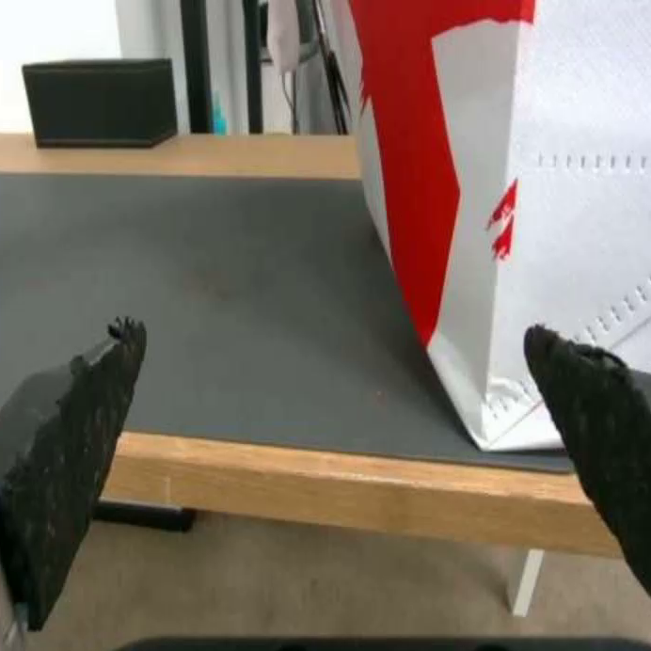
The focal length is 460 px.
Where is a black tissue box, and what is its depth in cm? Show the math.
Position in the image: (99, 102)
Edges: (28, 106), (175, 102)
Apparent size = √((175 - 28)² + (106 - 102)²) = 147 px
Real size ≈ 23.2 cm
Distance from the camera = focal length × real size / apparent size = 460 × 23.2 / 147 = 72.6 cm
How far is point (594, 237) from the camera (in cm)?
19.0
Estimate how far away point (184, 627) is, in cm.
97.6
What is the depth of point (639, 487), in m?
0.087
